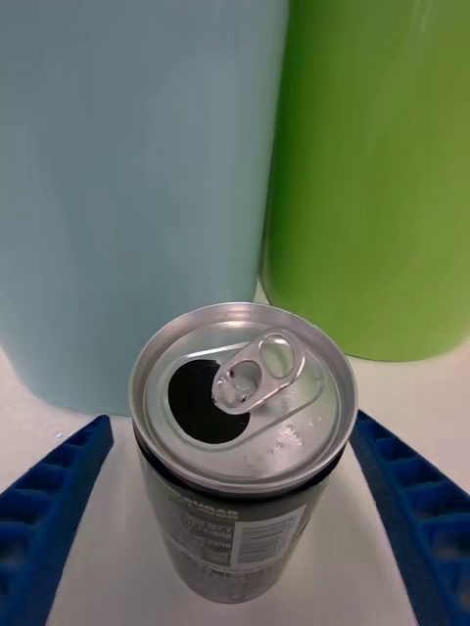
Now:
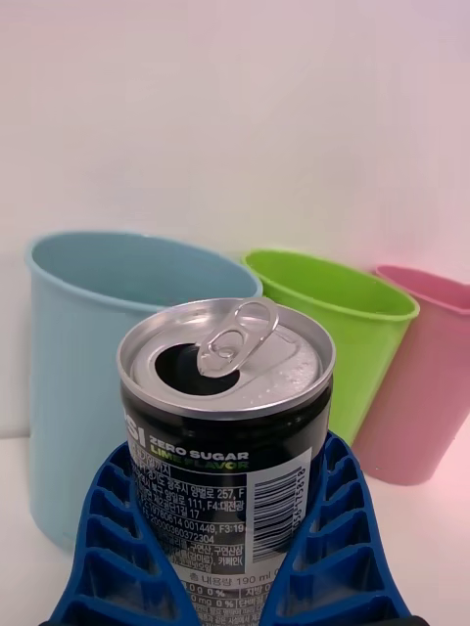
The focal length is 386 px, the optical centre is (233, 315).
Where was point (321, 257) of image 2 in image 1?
out of view
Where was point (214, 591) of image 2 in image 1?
moved
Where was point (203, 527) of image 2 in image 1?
moved
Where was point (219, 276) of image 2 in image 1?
out of view
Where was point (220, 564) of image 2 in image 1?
moved
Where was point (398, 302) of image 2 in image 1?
out of view
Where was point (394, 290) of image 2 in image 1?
out of view
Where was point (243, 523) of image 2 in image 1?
moved
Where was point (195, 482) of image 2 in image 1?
moved
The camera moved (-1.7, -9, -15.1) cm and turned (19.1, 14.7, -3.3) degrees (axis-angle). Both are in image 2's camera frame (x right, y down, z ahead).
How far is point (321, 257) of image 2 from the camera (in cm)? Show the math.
Same point in image 1: out of view, so can't triangulate
Depth by eye ≈ 43.9 cm
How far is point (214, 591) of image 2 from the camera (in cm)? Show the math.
Same point in image 1: it moved, so can't triangulate
Depth by eye ≈ 10.6 cm
